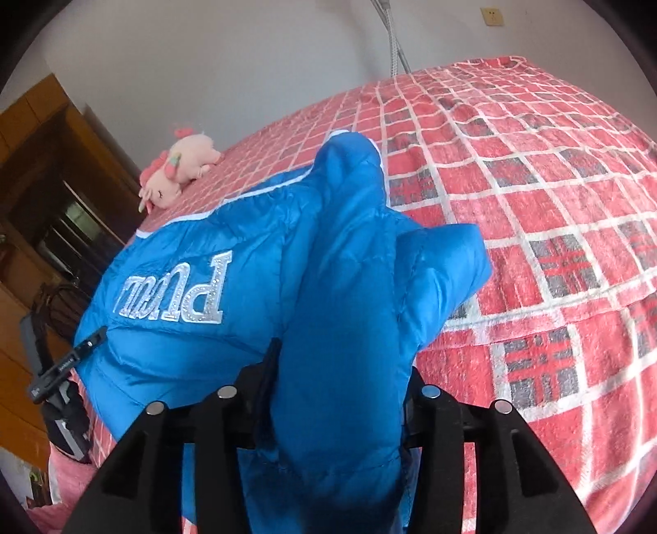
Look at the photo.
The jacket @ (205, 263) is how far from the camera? 17.6 cm
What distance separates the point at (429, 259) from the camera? 10.2 cm
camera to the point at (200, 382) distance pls 12.6 cm
